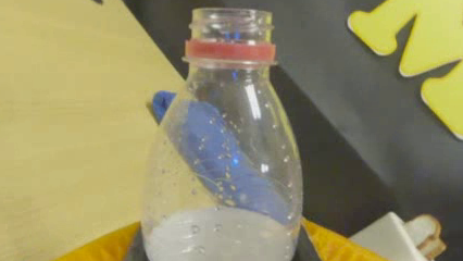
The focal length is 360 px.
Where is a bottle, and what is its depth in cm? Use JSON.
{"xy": [220, 214], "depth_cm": 10.4}
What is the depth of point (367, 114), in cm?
64.5
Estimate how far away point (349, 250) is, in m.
0.109
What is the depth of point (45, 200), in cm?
21.4
